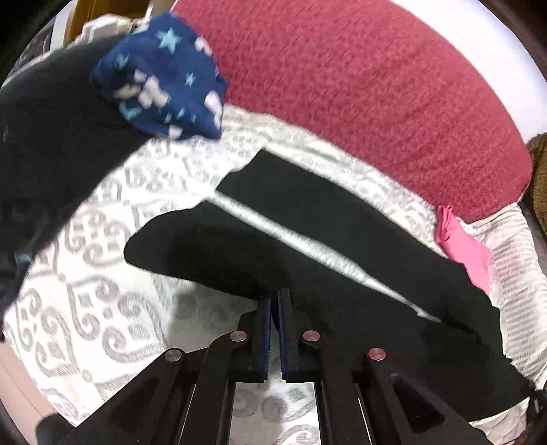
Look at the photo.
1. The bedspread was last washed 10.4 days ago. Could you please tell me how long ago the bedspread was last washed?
10.4 days ago.
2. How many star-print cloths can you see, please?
One.
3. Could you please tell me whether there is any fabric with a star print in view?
Yes, there is.
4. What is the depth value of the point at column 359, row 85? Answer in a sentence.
The point at column 359, row 85 sits 33.8 centimetres from the camera.
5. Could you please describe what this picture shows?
A dark gripper reaches over a bed with a swirl-patterned cover, on which a long black garment is spread out near a few other fabric items and a large red padded shape.
